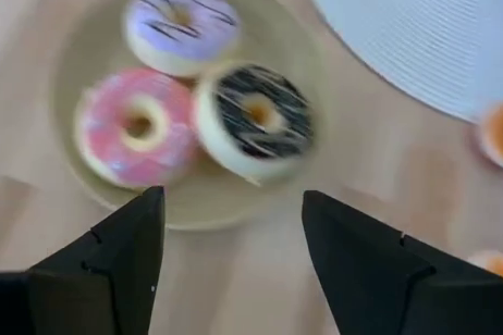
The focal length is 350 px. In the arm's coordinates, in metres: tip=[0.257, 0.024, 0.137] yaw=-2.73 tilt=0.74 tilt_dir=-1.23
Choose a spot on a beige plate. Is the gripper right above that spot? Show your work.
Beige plate: at (291, 20)
Going straight down, the gripper lands at: (210, 249)
Offset right in the image ≈ 0.061 m
Offset up in the image ≈ 0.164 m
Image right, in the arm's axes = (cos(yaw), sin(yaw)) = (cos(-2.73), sin(-2.73)) = (-0.916, -0.400)
Image up, in the arm's axes = (-sin(yaw), cos(yaw)) = (0.400, -0.916)
Move = offset right × image right + offset up × image up = 0.061 × (-0.916, -0.400) + 0.164 × (0.400, -0.916) = (0.010, -0.175) m
New position = tip + move = (0.257, 0.024) + (0.010, -0.175) = (0.267, -0.151) m
Length of the move = √(0.010² + (-0.175)²) = 0.175 m
Lined up (within 0.02 m)? 0.175 ≥ 0.02, so no
